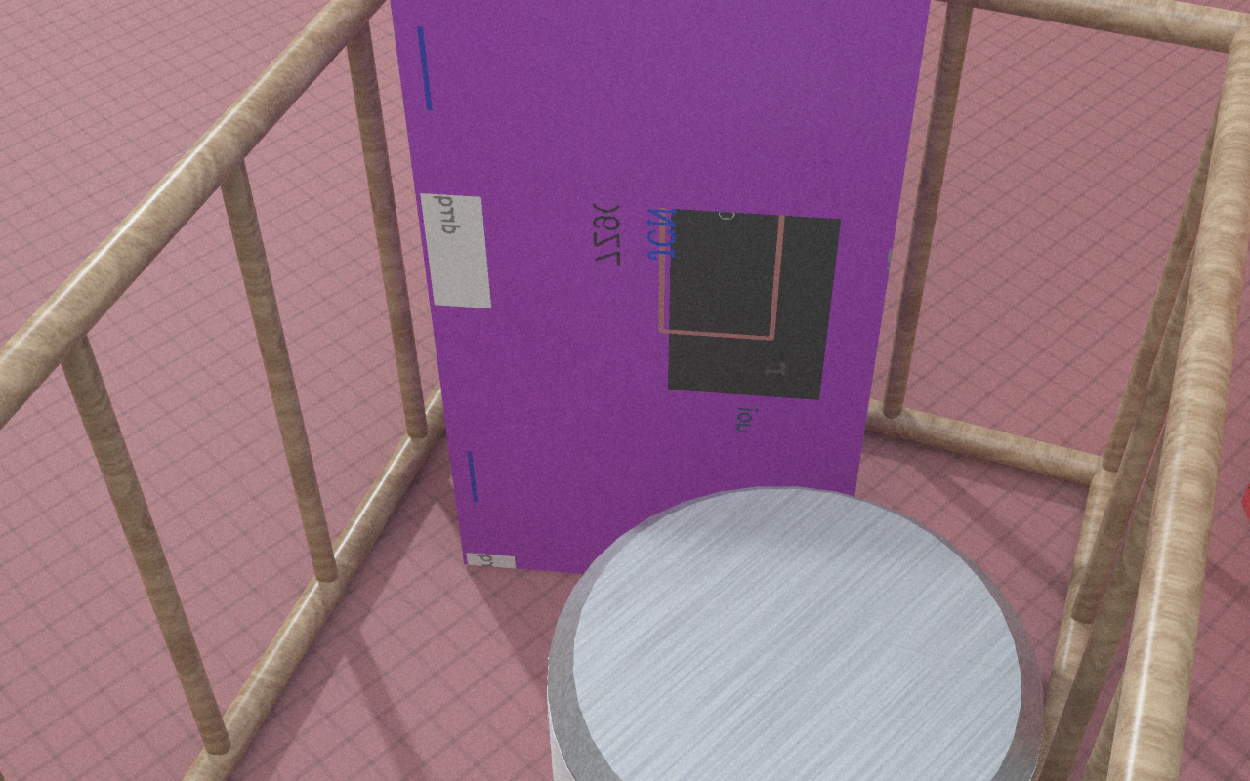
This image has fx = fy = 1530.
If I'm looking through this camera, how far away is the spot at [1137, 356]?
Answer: around 14.2 inches
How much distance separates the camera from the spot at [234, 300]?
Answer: around 17.6 inches
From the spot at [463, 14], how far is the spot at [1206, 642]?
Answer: around 9.0 inches
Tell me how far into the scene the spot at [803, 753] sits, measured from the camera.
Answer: around 8.5 inches
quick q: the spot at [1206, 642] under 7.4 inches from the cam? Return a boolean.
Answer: false
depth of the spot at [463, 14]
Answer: around 10.5 inches
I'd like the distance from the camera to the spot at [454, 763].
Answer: around 13.4 inches
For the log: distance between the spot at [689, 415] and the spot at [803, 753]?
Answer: around 4.9 inches
